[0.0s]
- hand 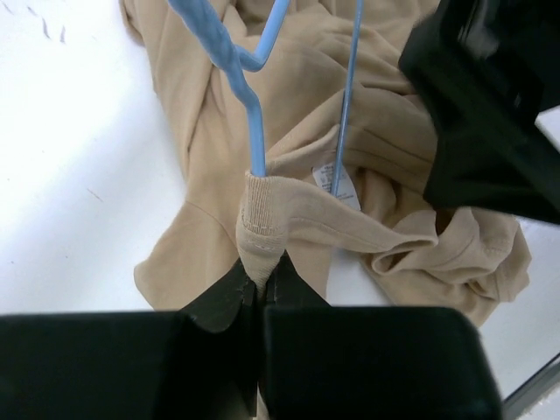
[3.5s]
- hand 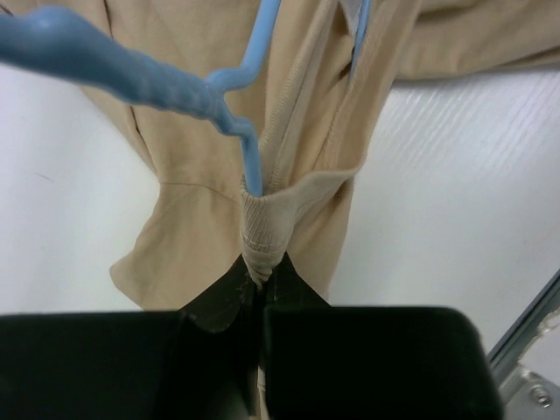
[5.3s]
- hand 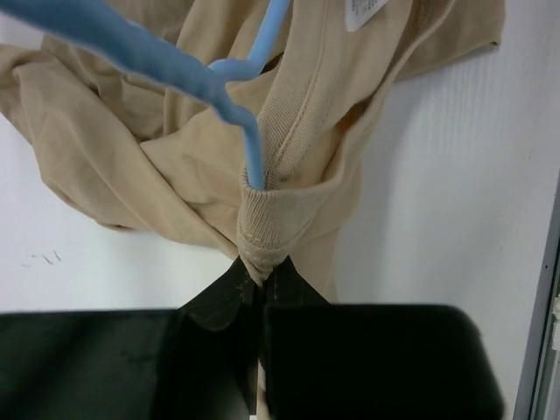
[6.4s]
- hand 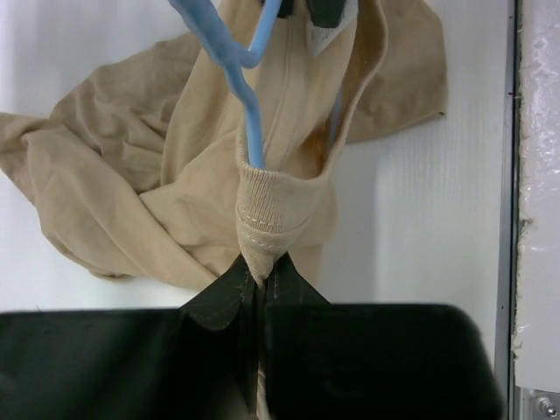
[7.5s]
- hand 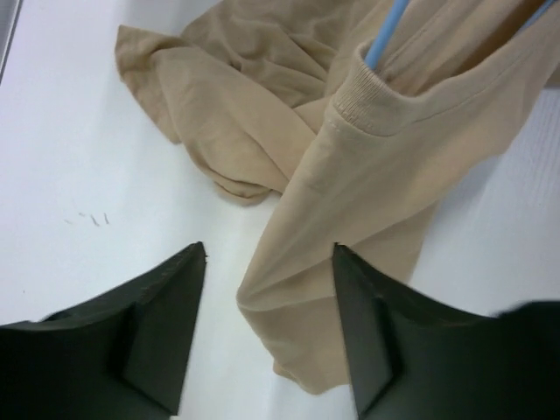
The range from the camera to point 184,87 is 12.5 inches.
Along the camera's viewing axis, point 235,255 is 13.9 inches out.
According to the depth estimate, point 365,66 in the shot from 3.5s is 6.8 inches from the camera.
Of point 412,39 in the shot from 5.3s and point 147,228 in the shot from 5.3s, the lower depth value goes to point 412,39 in the shot from 5.3s.
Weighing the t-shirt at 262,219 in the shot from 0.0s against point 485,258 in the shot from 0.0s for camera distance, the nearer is the t-shirt at 262,219 in the shot from 0.0s.
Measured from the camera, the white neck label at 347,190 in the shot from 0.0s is 8.3 inches away.
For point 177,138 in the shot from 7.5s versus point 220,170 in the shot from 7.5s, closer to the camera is point 220,170 in the shot from 7.5s.
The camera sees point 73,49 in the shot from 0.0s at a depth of 11.6 inches.
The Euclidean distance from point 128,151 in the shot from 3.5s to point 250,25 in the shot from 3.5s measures 4.9 inches.
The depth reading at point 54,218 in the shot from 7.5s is 16.7 inches.
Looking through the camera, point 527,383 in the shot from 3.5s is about 8.6 inches away.
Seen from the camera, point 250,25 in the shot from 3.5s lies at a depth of 8.2 inches.
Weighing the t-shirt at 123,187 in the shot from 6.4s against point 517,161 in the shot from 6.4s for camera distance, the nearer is point 517,161 in the shot from 6.4s.
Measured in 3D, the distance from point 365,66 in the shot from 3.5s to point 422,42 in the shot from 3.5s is 1.8 inches.
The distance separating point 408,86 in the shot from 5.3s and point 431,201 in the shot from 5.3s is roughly 3.4 inches.
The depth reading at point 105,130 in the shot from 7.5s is 16.1 inches.
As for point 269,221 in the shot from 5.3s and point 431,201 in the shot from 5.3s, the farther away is point 431,201 in the shot from 5.3s.
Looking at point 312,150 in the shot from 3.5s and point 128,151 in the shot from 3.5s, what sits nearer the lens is point 312,150 in the shot from 3.5s.
